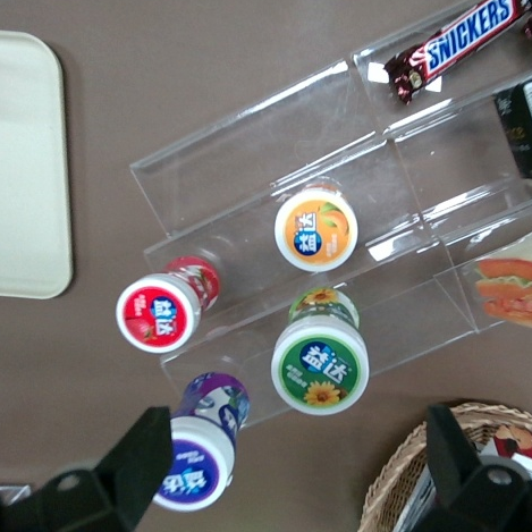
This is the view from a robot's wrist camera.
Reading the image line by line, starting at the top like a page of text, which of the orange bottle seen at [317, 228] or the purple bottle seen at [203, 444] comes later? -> The purple bottle
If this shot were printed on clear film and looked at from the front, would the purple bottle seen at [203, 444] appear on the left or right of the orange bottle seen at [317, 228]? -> Left
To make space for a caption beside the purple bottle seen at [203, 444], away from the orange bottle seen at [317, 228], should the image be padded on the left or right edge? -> Left
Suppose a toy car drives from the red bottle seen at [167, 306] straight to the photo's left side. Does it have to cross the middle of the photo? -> No
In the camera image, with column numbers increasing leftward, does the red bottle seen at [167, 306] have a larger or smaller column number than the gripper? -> Larger
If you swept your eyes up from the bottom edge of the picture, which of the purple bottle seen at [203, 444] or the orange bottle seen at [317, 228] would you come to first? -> The purple bottle
